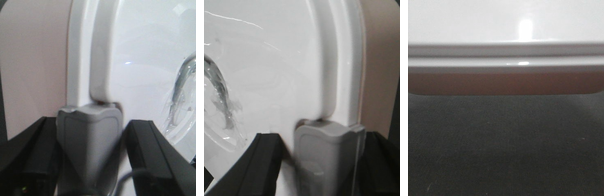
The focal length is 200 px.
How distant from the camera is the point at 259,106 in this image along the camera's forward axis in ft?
0.43

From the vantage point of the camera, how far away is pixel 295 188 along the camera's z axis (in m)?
0.11

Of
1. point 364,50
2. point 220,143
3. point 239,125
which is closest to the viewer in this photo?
point 364,50

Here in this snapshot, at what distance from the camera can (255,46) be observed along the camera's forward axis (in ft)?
0.36

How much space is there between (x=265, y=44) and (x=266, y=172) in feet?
0.20

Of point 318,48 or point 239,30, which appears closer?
point 318,48

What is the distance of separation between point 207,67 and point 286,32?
9.2cm

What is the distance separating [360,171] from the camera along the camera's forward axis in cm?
9.3

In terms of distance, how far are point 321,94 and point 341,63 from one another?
0.02m

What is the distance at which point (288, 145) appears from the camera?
0.358 feet

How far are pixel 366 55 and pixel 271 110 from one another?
2.42 inches

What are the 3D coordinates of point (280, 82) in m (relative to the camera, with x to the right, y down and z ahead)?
(-0.011, -0.008, 0.107)

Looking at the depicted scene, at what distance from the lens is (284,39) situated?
0.308ft

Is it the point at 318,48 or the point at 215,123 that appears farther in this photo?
the point at 215,123

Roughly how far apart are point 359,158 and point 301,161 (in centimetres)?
2.8

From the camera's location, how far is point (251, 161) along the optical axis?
89 millimetres

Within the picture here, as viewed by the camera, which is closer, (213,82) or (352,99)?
(352,99)

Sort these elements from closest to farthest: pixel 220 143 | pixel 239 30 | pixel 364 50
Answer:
pixel 364 50 < pixel 239 30 < pixel 220 143

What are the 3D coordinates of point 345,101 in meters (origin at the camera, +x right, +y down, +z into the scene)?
(0.019, 0.001, 0.087)

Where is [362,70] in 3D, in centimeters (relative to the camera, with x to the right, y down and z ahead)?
(2.5, -1.2, 8.4)

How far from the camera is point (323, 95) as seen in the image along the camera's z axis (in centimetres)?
8.8

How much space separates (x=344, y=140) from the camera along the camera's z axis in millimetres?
82

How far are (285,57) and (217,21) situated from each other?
62 mm
